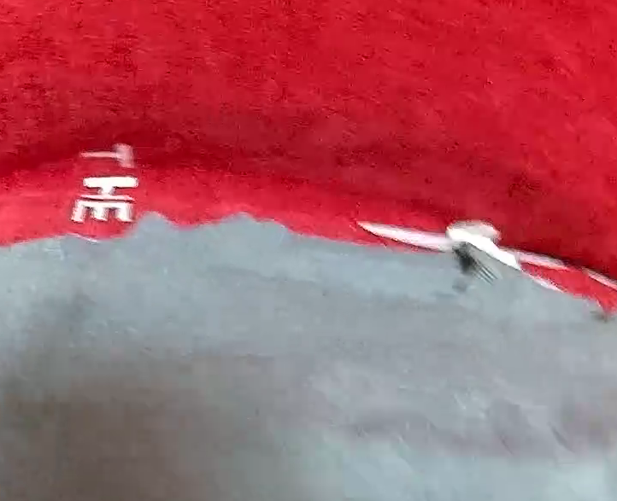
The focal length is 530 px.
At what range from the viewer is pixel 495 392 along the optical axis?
0.696 ft

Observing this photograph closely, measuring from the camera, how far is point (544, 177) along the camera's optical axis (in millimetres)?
323

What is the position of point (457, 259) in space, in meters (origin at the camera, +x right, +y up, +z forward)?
(0.094, -0.002, 0.327)

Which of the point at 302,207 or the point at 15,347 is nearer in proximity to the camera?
the point at 15,347

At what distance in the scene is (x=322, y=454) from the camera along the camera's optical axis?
0.515 feet

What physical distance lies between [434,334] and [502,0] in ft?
0.67

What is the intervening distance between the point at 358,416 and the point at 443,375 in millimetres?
53

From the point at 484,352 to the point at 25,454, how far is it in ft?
0.67

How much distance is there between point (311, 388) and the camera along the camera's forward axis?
0.18 meters

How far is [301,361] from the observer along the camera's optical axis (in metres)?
0.20

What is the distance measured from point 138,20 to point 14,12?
0.07m

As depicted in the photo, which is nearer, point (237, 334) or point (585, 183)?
point (237, 334)

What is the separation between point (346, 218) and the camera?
0.35 metres

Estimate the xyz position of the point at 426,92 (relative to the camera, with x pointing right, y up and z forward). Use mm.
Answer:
(68, 93, 290)

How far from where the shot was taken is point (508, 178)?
0.33 meters

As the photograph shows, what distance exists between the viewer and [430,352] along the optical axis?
0.748 feet

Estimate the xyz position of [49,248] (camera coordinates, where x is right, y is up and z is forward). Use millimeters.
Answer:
(-119, 6, 226)

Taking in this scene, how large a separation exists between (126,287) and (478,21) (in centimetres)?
24.2

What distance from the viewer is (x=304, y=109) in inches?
11.40

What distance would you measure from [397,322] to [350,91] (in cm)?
13.0

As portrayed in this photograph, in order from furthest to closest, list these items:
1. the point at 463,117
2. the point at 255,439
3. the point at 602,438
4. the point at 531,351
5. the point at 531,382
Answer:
the point at 463,117, the point at 531,351, the point at 531,382, the point at 602,438, the point at 255,439

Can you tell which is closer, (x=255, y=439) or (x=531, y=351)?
(x=255, y=439)

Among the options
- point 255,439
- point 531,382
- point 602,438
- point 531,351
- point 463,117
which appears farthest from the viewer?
point 463,117
